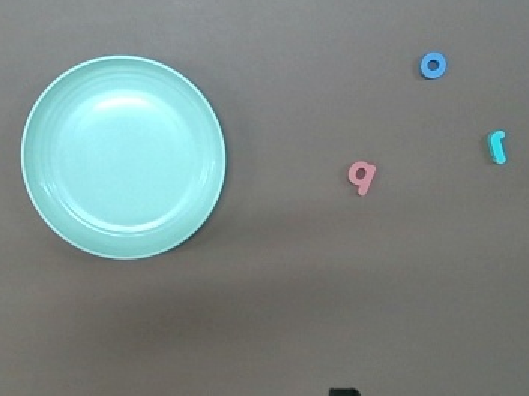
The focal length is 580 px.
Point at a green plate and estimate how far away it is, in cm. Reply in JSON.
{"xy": [123, 156], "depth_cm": 58.1}
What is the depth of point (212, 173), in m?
0.57
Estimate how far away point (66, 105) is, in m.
0.57
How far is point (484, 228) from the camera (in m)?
0.59
